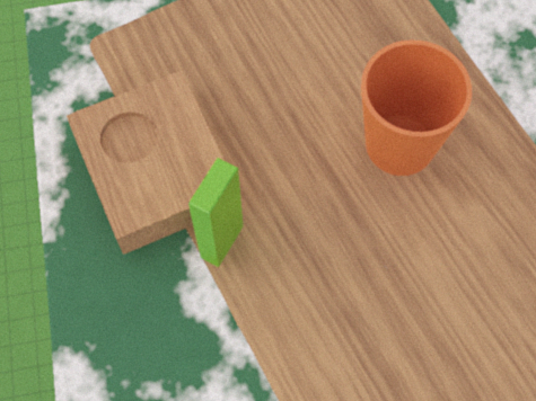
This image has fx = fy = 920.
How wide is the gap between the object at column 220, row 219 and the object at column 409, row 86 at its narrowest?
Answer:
~8.9 cm.
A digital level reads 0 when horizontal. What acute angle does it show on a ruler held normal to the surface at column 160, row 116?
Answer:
~90 degrees.
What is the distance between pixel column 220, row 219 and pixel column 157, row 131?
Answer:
~9.6 cm.
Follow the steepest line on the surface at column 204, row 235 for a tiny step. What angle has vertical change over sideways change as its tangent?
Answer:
~90 degrees.
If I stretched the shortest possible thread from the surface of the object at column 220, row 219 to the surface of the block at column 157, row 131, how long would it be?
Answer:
~0.4 cm.
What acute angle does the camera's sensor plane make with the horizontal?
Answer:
~22 degrees.
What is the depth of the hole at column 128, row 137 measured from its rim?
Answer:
~0.6 cm.
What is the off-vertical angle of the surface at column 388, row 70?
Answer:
~7 degrees.
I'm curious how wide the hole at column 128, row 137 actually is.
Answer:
~3.7 cm.
